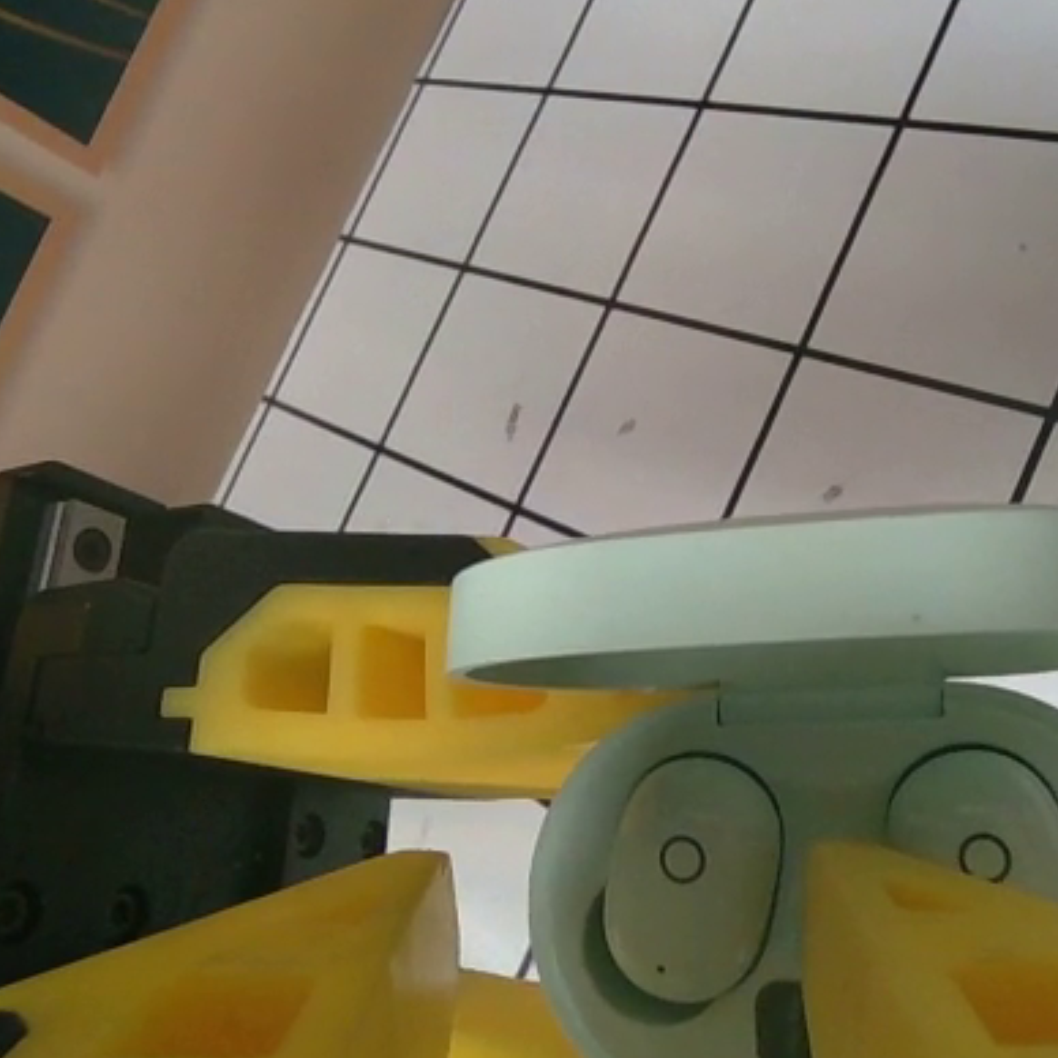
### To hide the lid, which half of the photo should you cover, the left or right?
right

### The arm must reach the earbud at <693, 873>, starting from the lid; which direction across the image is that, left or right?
left

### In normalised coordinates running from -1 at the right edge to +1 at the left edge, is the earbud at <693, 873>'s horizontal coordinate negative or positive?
negative

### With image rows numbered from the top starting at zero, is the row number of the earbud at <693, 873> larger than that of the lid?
yes

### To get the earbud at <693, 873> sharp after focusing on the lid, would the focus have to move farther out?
yes

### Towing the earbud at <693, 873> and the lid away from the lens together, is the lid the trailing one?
yes

